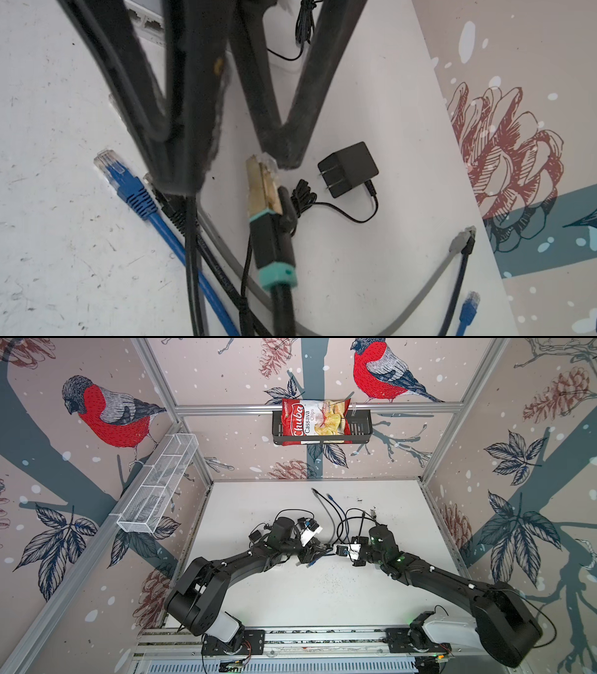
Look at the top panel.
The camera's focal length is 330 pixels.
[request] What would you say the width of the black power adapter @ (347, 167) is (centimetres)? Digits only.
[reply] 3.4
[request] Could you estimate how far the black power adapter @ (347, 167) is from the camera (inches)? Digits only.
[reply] 11.7
